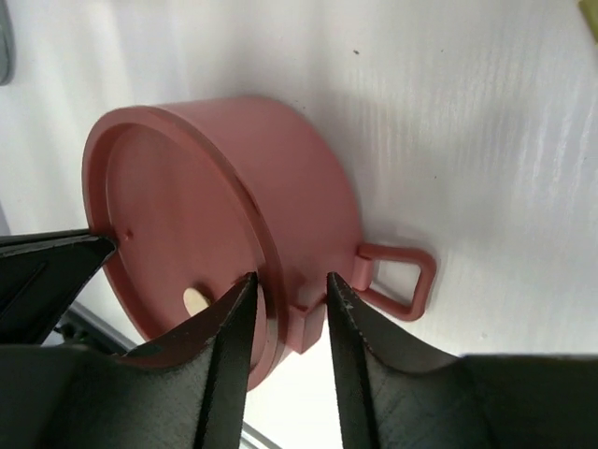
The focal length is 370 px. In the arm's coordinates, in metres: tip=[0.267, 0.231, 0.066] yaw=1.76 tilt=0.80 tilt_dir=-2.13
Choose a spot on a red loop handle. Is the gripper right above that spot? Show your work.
Red loop handle: pixel (368, 252)
Going straight down, the gripper lands at: (289, 277)
Gap right in the image: about 0.012 m
Gap up in the image: about -0.002 m
Image right, in the arm's axes = (cos(yaw), sin(yaw)) = (cos(1.76), sin(1.76)) = (-0.188, 0.982)
Image up, in the arm's axes = (-sin(yaw), cos(yaw)) = (-0.982, -0.188)
Move = gap right * image right + gap up * image up = 0.012 * (-0.188, 0.982) + (-0.002) * (-0.982, -0.188) = (0.000, 0.012) m
New position = tip + move = (0.267, 0.231) + (0.000, 0.012) = (0.267, 0.243) m
Length of the move = sqrt(0.000^2 + 0.012^2) = 0.012 m
Lined up (within 0.02 m)? 0.012 < 0.02, so yes
